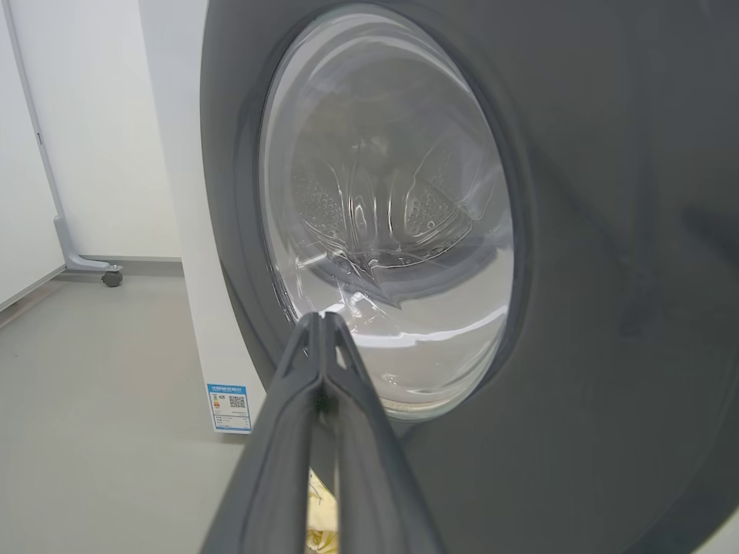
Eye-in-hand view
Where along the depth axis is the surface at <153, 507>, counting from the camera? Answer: 53.3cm
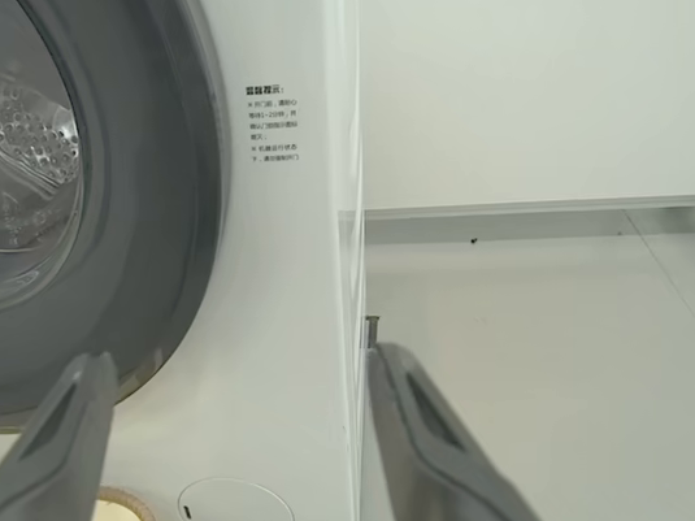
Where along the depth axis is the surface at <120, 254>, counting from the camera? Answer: 39.5cm
